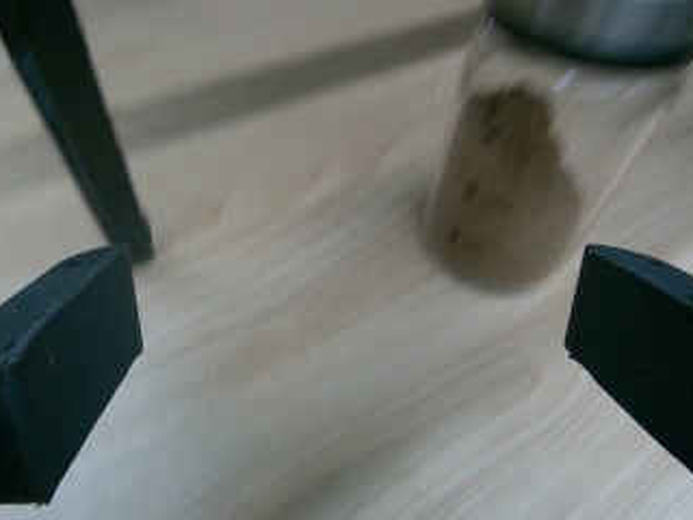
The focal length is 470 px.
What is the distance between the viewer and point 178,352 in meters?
0.212

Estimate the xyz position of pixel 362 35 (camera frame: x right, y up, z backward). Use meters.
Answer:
(0.013, 0.187, -0.393)

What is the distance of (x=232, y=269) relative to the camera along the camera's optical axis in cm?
24.2

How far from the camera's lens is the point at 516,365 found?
0.225 m

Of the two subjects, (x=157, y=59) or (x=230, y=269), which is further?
(x=157, y=59)

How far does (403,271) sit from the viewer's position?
0.251m

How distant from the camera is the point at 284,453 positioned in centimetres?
19.1

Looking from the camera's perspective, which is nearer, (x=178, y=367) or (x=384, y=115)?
(x=178, y=367)

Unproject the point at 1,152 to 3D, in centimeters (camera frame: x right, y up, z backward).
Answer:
(-21.2, 6.6, -27.3)

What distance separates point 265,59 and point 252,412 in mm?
272

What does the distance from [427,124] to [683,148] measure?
165mm

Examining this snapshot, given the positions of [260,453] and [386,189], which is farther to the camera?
[386,189]

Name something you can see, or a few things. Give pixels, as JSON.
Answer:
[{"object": "jar", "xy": [505, 185]}]

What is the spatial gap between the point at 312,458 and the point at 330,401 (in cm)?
2.5

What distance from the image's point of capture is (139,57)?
0.345 metres

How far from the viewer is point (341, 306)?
0.235 meters

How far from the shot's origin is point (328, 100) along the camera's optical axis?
33.5cm

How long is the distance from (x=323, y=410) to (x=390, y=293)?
6.9 cm
